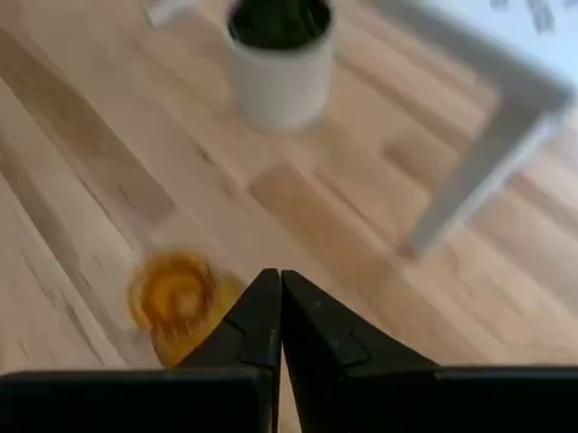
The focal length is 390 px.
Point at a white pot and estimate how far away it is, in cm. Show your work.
Position in the image: (279, 78)
Edge pixels: (233, 82), (332, 68)
Size in pixels = √((332 - 233)² + (82 - 68)²) = 100 px
Real size ≈ 7.0 cm
Depth = focal length · real size / size in pixels = 390 · 7.0 / 100 = 27.3 cm
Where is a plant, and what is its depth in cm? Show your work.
Position in the image: (273, 24)
Edge pixels: (229, 25), (329, 25)
Size in pixels = 329 - 229 = 100 px
Real size ≈ 6.4 cm
Depth = focal length · real size / size in pixels = 390 · 6.4 / 100 = 25.0 cm
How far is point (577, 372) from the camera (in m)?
0.035
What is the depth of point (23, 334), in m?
0.255
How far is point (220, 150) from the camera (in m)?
0.301
